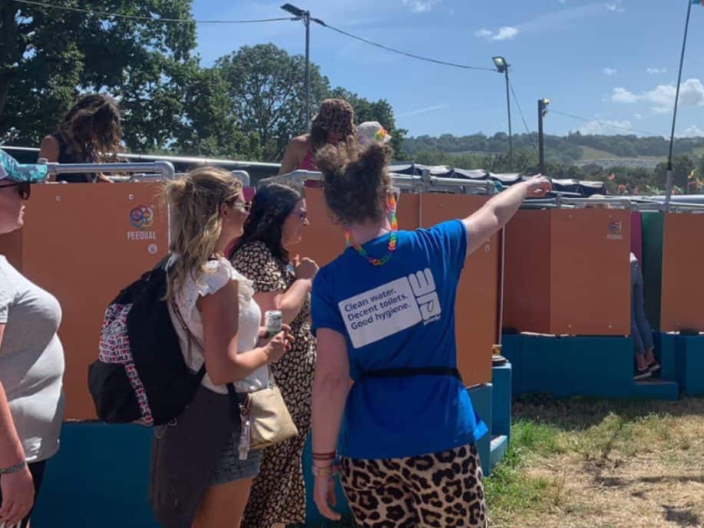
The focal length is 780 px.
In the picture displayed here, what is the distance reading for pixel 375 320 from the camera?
2.44 metres

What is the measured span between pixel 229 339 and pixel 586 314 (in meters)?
5.92

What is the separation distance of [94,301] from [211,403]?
60.8 inches

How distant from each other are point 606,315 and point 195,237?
6.02 m

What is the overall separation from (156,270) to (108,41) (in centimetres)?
2679

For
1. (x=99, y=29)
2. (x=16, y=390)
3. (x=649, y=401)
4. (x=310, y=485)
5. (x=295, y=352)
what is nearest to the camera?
(x=16, y=390)

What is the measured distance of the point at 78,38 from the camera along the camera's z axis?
1035 inches

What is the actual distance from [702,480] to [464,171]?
7.62 metres

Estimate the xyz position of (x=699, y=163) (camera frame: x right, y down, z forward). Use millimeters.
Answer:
(32808, -9475, 74547)

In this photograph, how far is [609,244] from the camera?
773 centimetres

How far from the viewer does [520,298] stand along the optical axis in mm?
8048

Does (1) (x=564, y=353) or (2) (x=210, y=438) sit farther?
(1) (x=564, y=353)

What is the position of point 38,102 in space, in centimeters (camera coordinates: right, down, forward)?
(-950, -490, 2353)

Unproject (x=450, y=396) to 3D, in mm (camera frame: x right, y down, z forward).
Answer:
(312, 420, 2489)

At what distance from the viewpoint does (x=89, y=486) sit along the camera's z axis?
408cm

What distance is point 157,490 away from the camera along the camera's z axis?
2.61 meters

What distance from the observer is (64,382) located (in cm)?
394

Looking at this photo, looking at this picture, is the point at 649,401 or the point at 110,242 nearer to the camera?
the point at 110,242

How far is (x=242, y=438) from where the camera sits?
2.69m

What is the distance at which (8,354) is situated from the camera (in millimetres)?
2372

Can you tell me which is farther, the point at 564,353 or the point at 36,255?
the point at 564,353

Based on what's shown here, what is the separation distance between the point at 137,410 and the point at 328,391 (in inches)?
25.5

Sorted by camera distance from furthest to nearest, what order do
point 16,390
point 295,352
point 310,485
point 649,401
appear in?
point 649,401
point 310,485
point 295,352
point 16,390
